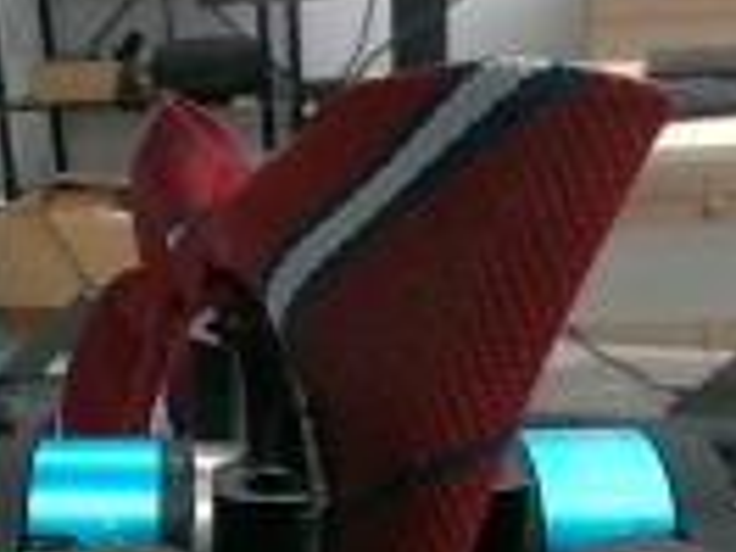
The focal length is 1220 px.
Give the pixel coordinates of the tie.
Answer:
[432,315]

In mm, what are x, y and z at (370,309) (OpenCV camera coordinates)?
(0, 2, 83)

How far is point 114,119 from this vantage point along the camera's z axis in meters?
3.055

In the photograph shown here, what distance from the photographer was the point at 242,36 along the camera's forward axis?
2974mm

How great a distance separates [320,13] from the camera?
2896 millimetres

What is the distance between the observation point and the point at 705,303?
6.160 feet

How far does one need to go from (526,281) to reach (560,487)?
0.017m

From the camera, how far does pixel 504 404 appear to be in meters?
0.081

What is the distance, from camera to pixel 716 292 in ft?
6.146

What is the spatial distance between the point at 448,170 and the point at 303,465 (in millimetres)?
24

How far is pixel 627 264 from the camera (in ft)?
6.066

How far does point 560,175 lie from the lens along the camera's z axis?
0.257 feet

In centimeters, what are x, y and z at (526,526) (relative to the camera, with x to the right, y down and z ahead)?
(1.1, 1.8, 8.7)

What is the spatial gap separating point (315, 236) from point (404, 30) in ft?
5.412
